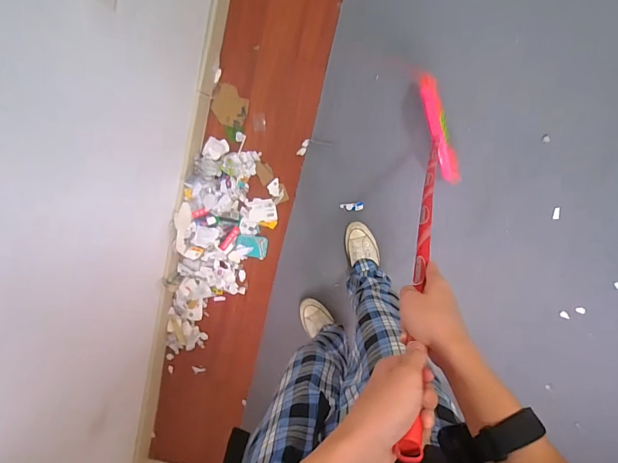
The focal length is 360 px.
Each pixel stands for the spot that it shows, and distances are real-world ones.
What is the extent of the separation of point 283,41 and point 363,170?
0.507 meters

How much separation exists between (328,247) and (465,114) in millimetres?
684

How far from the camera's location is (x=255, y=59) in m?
1.251

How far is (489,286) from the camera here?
1.315m

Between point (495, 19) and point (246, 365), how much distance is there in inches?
62.15

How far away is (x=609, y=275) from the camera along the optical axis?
1219 millimetres

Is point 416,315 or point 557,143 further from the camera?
point 557,143

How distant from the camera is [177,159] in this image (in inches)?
47.16

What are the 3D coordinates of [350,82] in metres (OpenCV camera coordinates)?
(0.145, -0.512, 1.230)

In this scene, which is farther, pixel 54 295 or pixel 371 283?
pixel 371 283

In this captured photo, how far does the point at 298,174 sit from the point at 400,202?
37.6 cm

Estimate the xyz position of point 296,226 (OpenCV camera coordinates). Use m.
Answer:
(-0.041, -0.018, 1.327)

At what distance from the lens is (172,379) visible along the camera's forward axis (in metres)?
1.479

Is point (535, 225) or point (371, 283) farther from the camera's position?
point (535, 225)

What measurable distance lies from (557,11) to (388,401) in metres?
1.507

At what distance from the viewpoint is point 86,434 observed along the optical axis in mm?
1102

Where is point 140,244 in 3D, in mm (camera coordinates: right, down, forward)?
(-491, 39, 1133)

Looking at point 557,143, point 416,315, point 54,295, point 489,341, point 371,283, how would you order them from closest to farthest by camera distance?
1. point 416,315
2. point 54,295
3. point 371,283
4. point 557,143
5. point 489,341

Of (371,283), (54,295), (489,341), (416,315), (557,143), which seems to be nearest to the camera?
(416,315)

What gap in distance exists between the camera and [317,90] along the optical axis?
4.112ft

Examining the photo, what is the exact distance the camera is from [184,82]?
1.135 m

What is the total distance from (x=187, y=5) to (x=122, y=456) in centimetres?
141.7

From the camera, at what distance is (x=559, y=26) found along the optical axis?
116.1 centimetres
